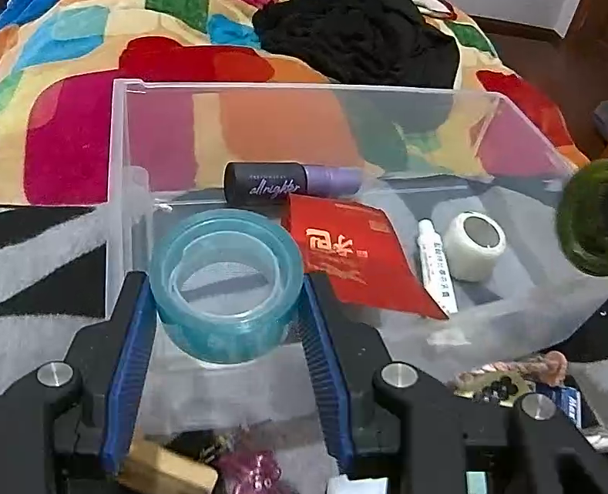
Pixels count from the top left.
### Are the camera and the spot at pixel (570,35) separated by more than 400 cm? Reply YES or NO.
NO.

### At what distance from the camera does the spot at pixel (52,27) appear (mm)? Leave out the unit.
506

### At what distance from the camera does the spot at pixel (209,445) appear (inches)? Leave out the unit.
7.2

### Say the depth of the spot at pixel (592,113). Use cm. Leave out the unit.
166.5

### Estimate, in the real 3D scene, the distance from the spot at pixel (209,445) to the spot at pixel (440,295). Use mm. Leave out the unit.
142

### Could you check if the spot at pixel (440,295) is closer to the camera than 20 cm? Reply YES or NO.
NO.

